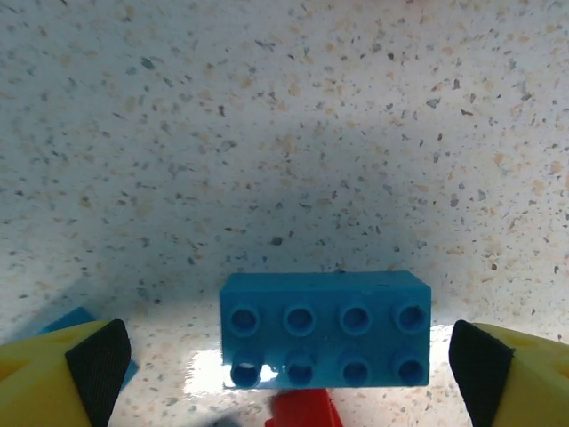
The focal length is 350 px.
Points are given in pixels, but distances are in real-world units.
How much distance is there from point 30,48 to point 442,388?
18.6 centimetres

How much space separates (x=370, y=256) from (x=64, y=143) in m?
0.11

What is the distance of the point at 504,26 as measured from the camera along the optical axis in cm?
11.5

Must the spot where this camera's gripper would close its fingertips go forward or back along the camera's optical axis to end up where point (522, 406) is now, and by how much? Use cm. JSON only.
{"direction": "back", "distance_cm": 2.7}

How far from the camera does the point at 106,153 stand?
11.8cm

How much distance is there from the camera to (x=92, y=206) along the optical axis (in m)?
0.12

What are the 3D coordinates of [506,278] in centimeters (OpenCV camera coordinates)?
(7.8, 2.3, 12.1)

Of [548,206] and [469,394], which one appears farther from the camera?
[548,206]

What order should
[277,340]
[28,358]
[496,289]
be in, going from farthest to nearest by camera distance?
[496,289] > [277,340] > [28,358]

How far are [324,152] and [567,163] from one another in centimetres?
8.4

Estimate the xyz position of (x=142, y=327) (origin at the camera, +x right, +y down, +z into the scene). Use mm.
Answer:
(-51, 41, 123)

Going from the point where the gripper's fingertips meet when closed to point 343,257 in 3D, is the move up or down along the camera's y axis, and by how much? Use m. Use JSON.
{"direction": "up", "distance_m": 0.019}

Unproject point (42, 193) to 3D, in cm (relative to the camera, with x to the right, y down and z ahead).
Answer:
(-8.4, -0.7, 11.9)

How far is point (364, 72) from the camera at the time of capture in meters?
0.12

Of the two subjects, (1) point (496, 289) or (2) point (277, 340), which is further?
(1) point (496, 289)

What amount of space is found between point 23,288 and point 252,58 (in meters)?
0.11

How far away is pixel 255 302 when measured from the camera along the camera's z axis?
0.10m

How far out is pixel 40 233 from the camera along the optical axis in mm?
120

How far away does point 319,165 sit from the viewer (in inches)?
4.66

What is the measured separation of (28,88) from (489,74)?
157 mm

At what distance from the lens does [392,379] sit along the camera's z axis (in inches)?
3.99

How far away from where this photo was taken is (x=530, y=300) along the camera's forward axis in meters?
0.12

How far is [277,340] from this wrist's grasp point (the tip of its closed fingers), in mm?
9

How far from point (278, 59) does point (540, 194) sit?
0.10m

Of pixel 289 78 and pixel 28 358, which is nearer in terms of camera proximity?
pixel 28 358

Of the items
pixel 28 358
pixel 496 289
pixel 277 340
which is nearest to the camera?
pixel 28 358

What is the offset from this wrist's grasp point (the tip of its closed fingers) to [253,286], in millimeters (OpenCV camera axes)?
(-11, -12, 14)
